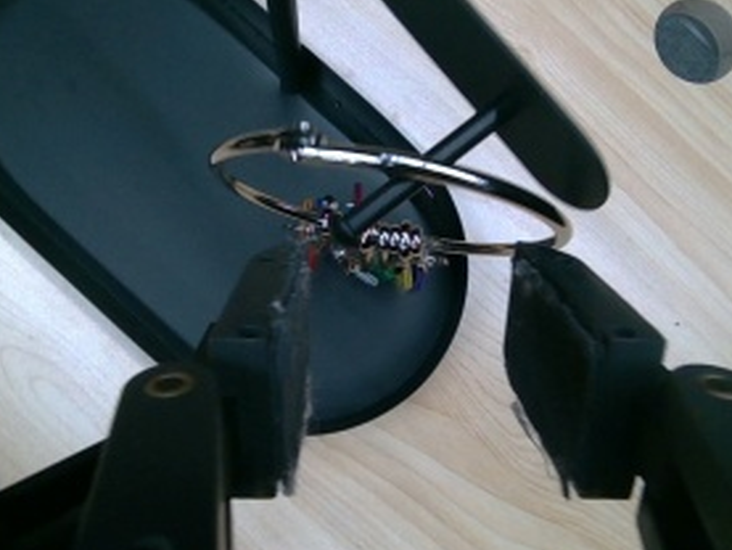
Q: Can you tell how far the spot at pixel (202, 278) is from the camera, in centimeters?
A: Approximately 29.0 cm.
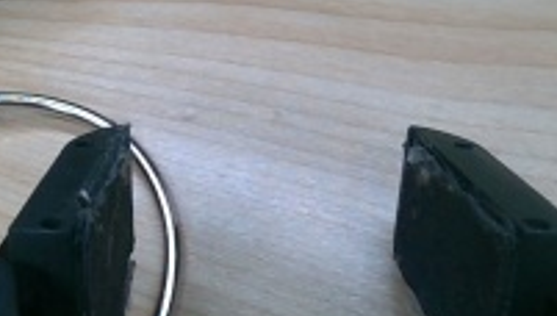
Q: Can you tell how far the spot at pixel (422, 18) is from the camera, in centimeters?
A: Approximately 14.1 cm.
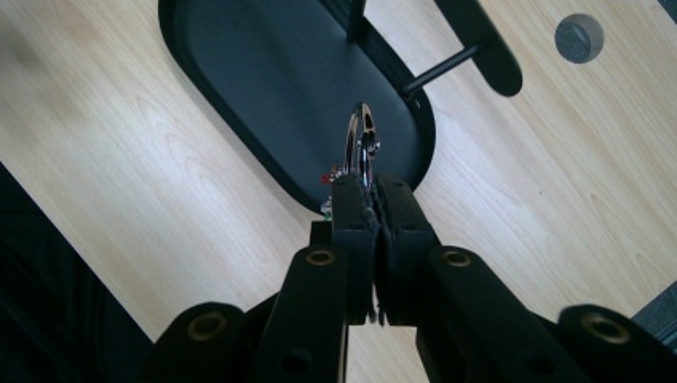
Q: Can you tell how far the spot at pixel (655, 72) is from the camera, in centimeters?
A: Approximately 34.4 cm.
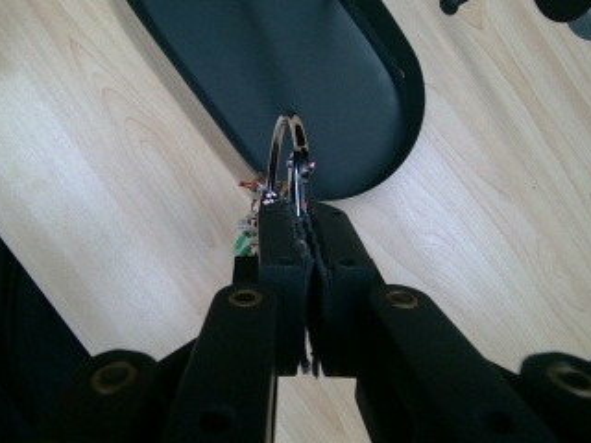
Q: Can you tell how far the spot at pixel (482, 222) is from the camera, in centimeters?
A: Approximately 35.7 cm.
